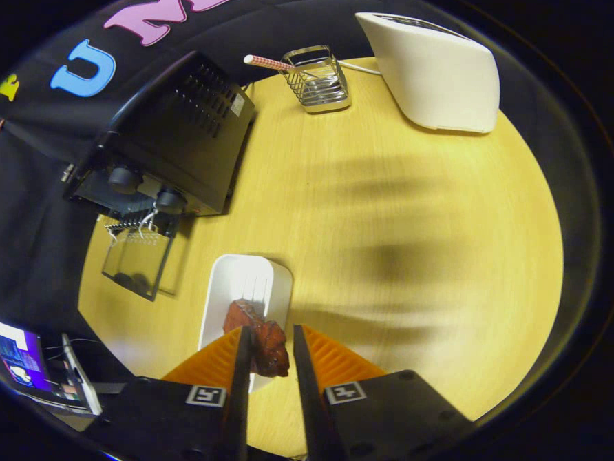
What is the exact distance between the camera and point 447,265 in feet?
0.581

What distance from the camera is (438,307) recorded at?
0.547ft

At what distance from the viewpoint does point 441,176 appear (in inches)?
8.14

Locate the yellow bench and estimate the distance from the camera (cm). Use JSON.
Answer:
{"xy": [405, 257], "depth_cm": 19.6}

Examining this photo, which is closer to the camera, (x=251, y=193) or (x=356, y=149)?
(x=356, y=149)

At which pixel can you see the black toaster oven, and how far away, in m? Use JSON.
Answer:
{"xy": [179, 133], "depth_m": 0.199}

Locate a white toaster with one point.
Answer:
[433,71]

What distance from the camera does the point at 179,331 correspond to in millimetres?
258

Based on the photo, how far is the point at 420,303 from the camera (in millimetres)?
175

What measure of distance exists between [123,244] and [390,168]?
0.558 metres

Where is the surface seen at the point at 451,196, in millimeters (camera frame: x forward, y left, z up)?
(196, -152, 41)

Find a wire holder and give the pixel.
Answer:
(316, 78)

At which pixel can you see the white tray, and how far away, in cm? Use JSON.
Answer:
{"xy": [248, 284], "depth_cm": 22.5}

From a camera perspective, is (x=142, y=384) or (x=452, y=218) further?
(x=452, y=218)

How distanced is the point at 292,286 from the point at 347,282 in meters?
0.057

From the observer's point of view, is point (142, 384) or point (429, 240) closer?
point (142, 384)

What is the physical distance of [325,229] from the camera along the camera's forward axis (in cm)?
23.7

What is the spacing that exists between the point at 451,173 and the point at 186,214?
354 millimetres

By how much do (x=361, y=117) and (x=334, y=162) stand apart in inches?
3.89

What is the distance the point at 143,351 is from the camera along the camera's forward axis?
269 millimetres

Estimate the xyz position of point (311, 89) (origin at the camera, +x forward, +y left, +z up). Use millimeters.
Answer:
(273, -18, 240)

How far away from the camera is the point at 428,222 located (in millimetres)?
198
